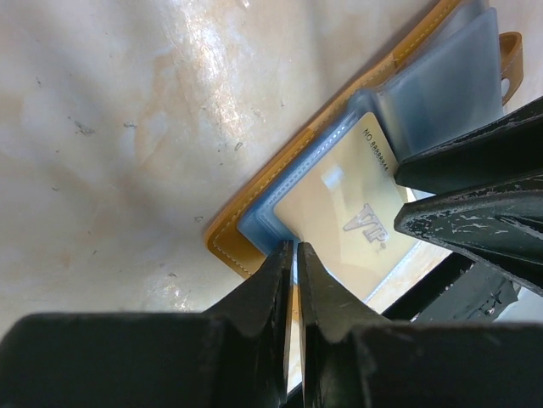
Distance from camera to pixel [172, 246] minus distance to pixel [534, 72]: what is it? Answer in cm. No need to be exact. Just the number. -8
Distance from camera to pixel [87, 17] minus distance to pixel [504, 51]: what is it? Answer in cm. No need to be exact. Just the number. -8
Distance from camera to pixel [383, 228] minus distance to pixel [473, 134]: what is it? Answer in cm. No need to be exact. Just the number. 3
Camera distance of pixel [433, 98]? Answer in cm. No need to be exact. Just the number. 15
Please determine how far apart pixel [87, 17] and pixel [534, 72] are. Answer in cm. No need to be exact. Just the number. 24
